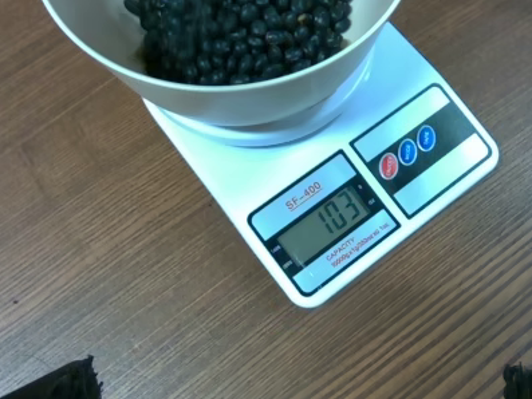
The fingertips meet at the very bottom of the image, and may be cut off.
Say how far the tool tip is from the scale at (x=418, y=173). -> Approx. 0.181 m
